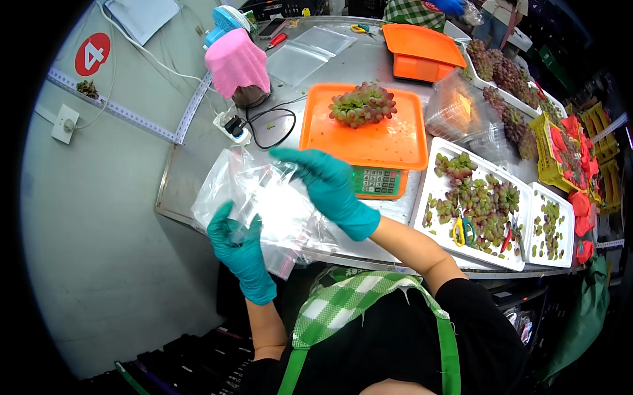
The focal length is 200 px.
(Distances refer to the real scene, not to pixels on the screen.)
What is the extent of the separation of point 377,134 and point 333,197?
0.293m

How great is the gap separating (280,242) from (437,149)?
1.660 feet

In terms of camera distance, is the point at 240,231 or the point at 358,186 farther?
the point at 358,186

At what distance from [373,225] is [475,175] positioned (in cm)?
50.3

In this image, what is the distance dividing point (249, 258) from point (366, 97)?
1.257 ft

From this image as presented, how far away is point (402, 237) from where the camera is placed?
275mm

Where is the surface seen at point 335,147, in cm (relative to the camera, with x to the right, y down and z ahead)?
(1.3, -12.5, 45.1)

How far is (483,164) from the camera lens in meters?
0.495

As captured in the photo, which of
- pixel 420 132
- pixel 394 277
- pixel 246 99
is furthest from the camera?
pixel 246 99

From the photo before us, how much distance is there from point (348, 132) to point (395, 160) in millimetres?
127

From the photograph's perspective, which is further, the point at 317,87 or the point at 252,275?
the point at 317,87

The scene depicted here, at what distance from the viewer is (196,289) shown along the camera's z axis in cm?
95.0

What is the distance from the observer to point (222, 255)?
229 mm

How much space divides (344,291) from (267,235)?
32.0 cm

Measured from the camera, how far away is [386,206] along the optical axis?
0.534 metres

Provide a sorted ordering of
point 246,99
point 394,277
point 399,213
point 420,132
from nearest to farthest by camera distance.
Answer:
1. point 394,277
2. point 420,132
3. point 399,213
4. point 246,99

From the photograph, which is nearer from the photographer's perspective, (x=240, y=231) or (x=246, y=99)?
(x=240, y=231)

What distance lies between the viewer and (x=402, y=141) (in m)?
0.446

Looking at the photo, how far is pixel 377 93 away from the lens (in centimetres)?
39.0

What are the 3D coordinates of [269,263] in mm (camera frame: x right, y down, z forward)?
(-161, 161, 505)

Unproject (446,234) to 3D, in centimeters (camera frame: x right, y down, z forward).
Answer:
(32.1, 8.9, 49.0)

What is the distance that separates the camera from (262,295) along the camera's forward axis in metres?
0.270

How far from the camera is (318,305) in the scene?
24.1 cm
